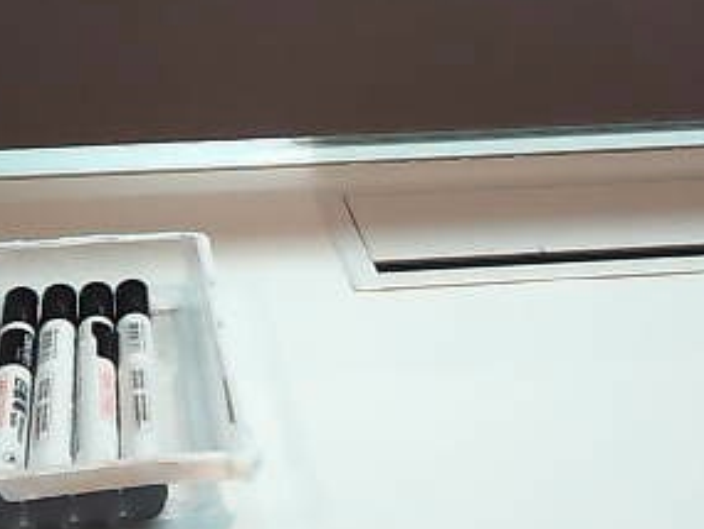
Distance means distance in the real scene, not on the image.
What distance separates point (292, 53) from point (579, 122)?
0.178 meters

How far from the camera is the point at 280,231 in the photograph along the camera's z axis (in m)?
0.576

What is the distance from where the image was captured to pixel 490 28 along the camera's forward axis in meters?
0.622

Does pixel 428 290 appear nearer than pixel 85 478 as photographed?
No

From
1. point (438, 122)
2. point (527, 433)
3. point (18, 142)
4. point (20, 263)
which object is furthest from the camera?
point (438, 122)

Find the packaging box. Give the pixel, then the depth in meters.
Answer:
(201, 364), 0.436 meters

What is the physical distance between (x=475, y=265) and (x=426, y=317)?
5.8cm

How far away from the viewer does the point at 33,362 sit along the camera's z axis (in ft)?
1.423

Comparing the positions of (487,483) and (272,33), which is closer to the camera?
(487,483)

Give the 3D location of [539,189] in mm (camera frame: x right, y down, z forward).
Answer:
(104, -42, 633)

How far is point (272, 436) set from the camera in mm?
421

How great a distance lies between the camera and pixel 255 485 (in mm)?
395

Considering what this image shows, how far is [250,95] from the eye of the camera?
61.6 cm

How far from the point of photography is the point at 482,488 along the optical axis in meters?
0.400

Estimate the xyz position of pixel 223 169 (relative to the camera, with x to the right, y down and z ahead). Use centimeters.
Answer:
(-7.4, -5.5, 64.5)

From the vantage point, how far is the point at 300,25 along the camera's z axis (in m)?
0.599

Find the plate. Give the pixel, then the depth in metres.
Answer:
(683, 223), 0.599 metres

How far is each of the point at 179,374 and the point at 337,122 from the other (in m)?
0.251

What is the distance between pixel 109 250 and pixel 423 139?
0.235 m
